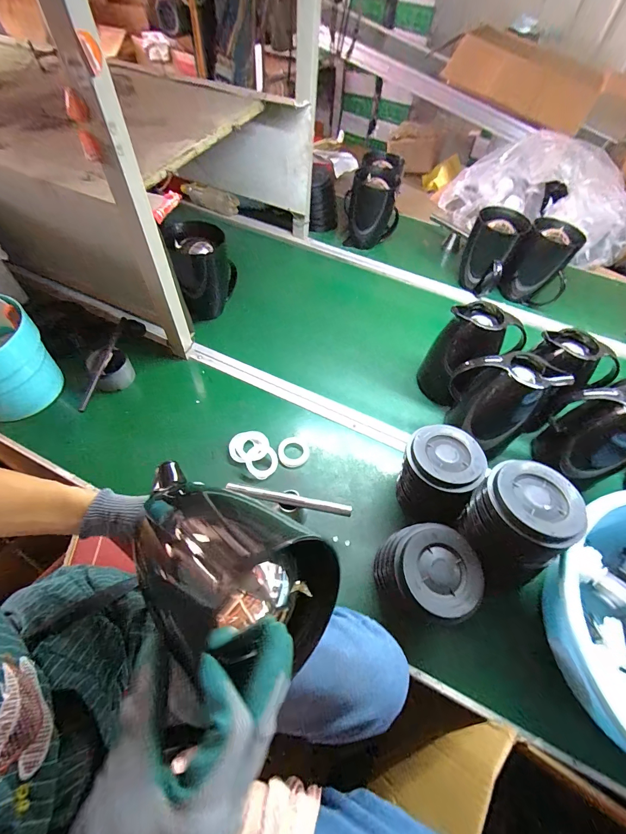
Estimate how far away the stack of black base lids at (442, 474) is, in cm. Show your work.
Opposite edges: (443, 424), (443, 524)
Actual size ≈ 17.0 cm
Size in pixels = 524 − 424 = 100 px
Focal length ≈ 340 px
Distance = focal length × actual size / size in pixels = 340 × 17.0 / 100 = 57.8 cm
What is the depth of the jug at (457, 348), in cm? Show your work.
Opposite edges: (421, 392), (515, 317)
Actual size ≈ 24.2 cm
Size in pixels = √((515 − 421)² + (392 − 317)²) = 120 px
Distance = focal length × actual size / size in pixels = 340 × 24.2 / 120 = 68.6 cm
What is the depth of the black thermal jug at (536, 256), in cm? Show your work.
Opposite edges: (559, 219), (521, 304)
Actual size ≈ 24.8 cm
Size in pixels = √((559 − 521)² + (304 − 219)²) = 93 px
Distance = focal length × actual size / size in pixels = 340 × 24.8 / 93 = 90.7 cm
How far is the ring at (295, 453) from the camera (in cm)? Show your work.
Opposite edges: (277, 453), (309, 453)
Actual size ≈ 6.2 cm
Size in pixels = 309 − 277 = 32 px
Distance = focal length × actual size / size in pixels = 340 × 6.2 / 32 = 65.9 cm
